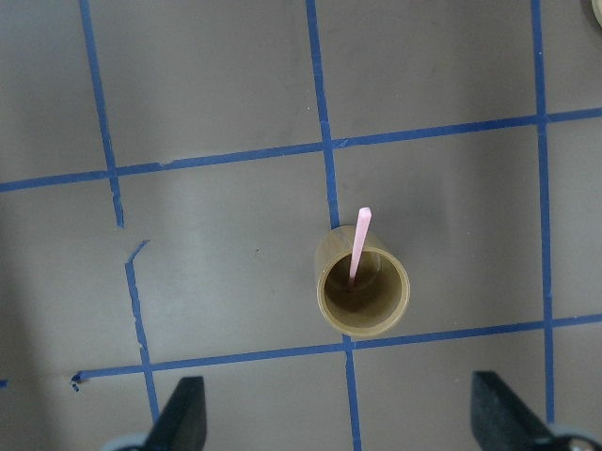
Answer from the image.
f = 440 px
<question>How much do the fingers need to go left or right to get in line with the cup, in centimetres? A rough figure will do.</question>
<answer>right by 5 centimeters</answer>
<question>From the tips of the fingers, how far forward along the approach axis is the cup, in centimetres? A rough figure will do.</question>
<answer>27 centimeters</answer>
